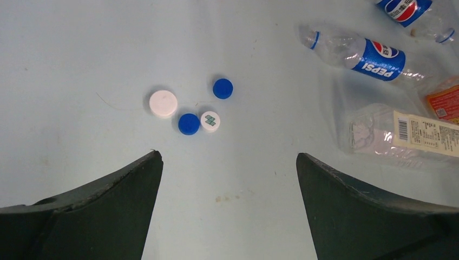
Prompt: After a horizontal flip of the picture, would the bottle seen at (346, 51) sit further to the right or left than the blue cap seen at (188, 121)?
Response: left

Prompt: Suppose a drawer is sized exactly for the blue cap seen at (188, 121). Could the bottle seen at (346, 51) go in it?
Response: no

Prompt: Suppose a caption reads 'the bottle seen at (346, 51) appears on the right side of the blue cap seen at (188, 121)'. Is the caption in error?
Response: no

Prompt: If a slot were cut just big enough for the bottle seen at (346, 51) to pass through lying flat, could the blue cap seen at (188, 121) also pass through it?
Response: yes

